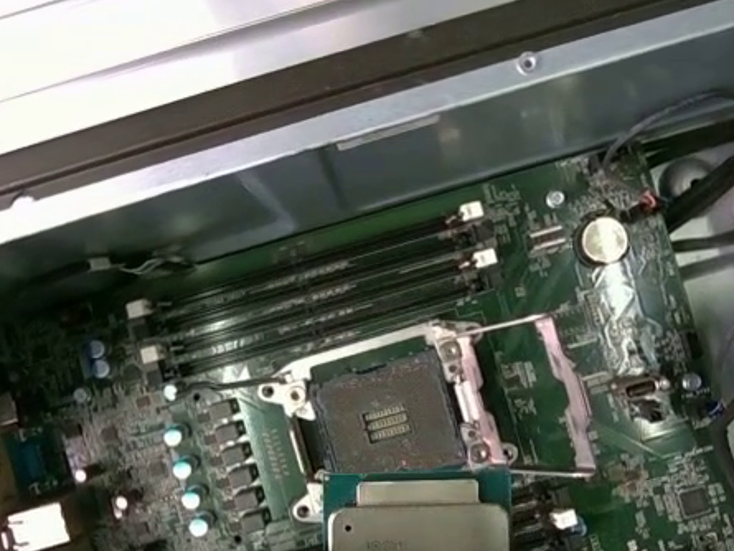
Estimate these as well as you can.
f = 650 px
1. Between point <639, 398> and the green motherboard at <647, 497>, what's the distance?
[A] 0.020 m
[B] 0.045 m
B
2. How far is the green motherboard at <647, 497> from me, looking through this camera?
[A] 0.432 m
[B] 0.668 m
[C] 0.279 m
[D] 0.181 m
C
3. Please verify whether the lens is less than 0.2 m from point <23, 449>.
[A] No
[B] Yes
A
